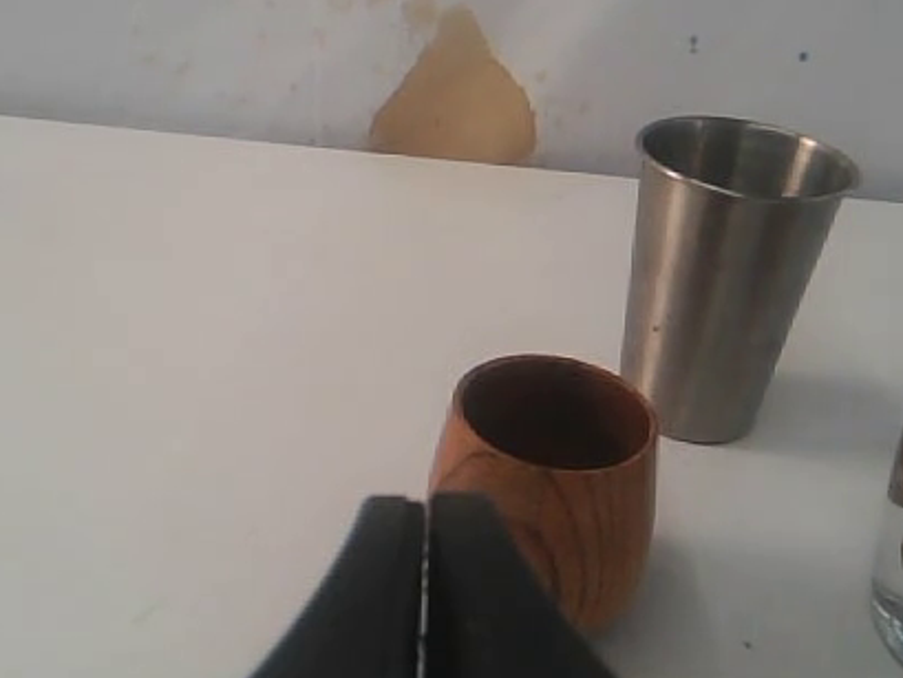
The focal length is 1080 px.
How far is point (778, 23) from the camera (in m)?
0.717
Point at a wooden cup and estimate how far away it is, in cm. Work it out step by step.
Position in the image: (550, 484)
Edge pixels: (464, 376), (648, 548)
Size in pixels = √((648 − 464)² + (548 − 376)²) = 252 px
True size ≈ 8.0 cm
Distance from the camera = focal length × true size ÷ size in pixels = 1080 × 8.0 ÷ 252 = 34.3 cm
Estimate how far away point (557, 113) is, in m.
0.752
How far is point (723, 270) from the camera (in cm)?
41.8
